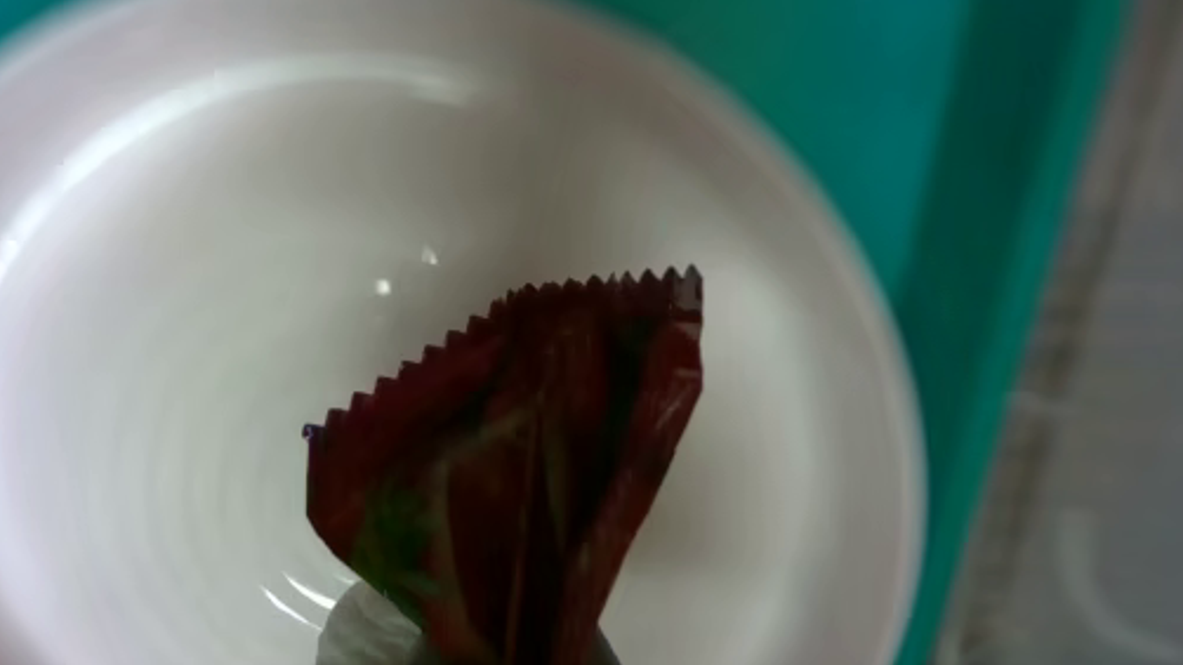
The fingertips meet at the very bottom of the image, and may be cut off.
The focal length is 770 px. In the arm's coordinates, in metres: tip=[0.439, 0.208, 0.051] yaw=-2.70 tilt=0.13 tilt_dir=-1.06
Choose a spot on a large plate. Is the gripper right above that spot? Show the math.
Large plate: pixel (298, 147)
Where the gripper would land: (512, 482)
Offset right in the image ≈ -0.033 m
Offset up in the image ≈ 0.059 m
Image right, in the arm's axes = (cos(yaw), sin(yaw)) = (cos(-2.70), sin(-2.70)) = (-0.904, -0.427)
Image up, in the arm's axes = (-sin(yaw), cos(yaw)) = (0.427, -0.904)
Move = offset right · image right + offset up · image up = -0.033 · (-0.904, -0.427) + 0.059 · (0.427, -0.904) = (0.055, -0.039) m
New position = tip + move = (0.439, 0.208) + (0.055, -0.039) = (0.494, 0.169) m
Length of the move = √(0.055² + (-0.039)²) = 0.067 m
Lined up (within 0.02 m)? 0.067 ≥ 0.02, so no
